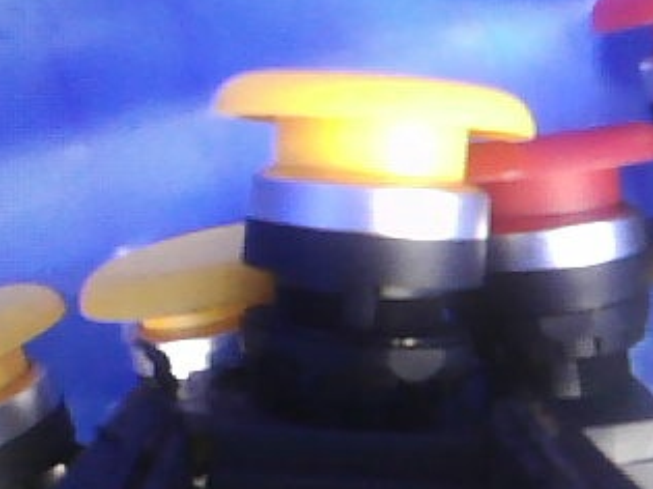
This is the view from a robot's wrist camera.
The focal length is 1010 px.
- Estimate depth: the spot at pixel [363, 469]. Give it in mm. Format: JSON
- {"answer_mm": 107}
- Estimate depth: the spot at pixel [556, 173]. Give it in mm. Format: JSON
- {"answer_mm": 132}
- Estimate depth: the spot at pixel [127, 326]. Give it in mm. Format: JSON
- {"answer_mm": 146}
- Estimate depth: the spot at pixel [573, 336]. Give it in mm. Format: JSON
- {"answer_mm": 138}
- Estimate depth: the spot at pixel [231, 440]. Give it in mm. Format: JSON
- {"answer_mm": 107}
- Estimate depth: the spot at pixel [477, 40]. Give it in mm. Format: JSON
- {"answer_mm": 165}
